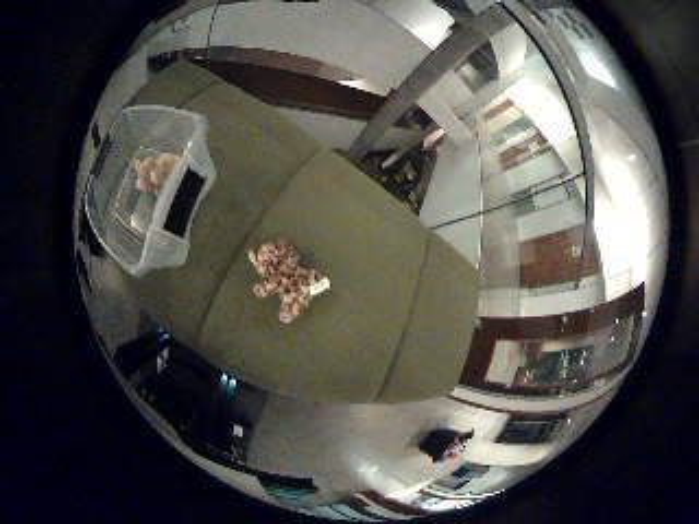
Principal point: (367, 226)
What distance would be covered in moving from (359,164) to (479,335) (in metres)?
5.551

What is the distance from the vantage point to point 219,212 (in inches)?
12.56

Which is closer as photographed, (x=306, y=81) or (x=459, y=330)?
(x=459, y=330)

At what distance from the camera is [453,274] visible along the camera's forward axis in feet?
2.373

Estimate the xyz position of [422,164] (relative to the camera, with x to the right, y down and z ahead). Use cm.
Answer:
(201.7, -213.4, 563.5)

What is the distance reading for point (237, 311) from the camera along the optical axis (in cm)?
28.6

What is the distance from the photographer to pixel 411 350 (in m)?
0.491

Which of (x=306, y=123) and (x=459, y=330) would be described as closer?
(x=459, y=330)

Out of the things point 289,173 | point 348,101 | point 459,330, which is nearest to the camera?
point 289,173

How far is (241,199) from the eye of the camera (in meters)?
0.358

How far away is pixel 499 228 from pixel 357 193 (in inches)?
96.18

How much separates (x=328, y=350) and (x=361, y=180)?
56.1 cm

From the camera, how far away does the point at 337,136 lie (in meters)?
4.944

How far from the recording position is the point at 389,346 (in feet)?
1.512

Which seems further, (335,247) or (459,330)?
(459,330)

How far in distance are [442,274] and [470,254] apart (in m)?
1.801

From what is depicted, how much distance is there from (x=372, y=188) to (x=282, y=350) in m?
0.586

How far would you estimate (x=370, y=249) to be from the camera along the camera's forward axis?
0.527 meters

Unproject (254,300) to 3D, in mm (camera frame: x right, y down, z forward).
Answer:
(-273, 186, 317)

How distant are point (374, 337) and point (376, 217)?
0.403 meters

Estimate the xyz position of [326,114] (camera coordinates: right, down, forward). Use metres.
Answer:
(-1.154, -3.025, 3.956)

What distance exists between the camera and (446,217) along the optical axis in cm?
304.8

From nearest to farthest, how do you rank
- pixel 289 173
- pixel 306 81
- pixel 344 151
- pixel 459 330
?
1. pixel 289 173
2. pixel 459 330
3. pixel 306 81
4. pixel 344 151
